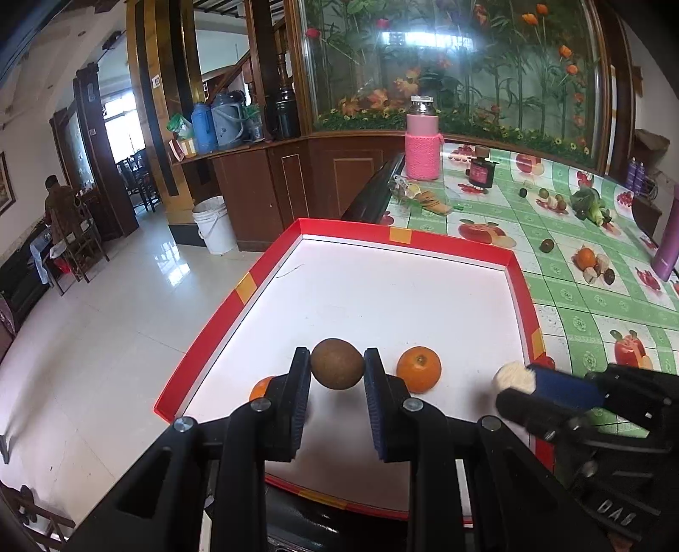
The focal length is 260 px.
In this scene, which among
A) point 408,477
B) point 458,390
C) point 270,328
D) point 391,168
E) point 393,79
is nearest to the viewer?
point 408,477

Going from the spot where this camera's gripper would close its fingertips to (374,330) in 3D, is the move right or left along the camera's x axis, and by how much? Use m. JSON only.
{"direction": "right", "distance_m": 0.030}

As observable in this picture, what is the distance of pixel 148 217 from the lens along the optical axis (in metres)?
2.83

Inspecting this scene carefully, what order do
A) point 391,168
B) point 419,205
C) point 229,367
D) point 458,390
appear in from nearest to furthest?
1. point 458,390
2. point 229,367
3. point 419,205
4. point 391,168

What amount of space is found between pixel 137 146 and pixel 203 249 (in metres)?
2.99

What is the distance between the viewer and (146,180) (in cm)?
287.3

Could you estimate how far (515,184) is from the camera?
0.50 metres

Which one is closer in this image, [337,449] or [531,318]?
[337,449]

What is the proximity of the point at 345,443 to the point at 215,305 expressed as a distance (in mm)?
1433

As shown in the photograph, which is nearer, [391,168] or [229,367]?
[229,367]

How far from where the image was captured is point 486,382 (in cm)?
16.5

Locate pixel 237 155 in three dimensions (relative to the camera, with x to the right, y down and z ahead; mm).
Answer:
(-574, -756, 1289)

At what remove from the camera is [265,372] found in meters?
0.19

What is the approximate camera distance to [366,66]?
0.99 meters

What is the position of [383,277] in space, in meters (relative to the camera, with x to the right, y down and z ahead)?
(0.047, -0.010, 0.260)

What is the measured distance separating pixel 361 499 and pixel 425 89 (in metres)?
1.50

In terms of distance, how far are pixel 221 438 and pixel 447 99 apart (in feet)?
4.99

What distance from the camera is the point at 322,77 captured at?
1.10 m

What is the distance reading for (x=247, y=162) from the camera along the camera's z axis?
130.7cm

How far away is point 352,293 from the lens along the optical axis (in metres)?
0.24

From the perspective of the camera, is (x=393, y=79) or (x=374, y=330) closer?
(x=374, y=330)

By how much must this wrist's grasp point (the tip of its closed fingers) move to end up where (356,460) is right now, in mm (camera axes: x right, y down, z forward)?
(12, 71, 4)

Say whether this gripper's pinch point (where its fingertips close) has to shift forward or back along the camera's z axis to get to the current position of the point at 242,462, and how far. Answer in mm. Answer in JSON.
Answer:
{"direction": "back", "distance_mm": 78}

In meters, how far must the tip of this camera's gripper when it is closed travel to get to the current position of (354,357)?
0.02

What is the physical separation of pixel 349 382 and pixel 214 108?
1619mm

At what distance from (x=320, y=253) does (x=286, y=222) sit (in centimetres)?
135.7

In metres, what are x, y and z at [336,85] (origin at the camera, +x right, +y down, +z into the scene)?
(-0.002, -1.097, 1.122)
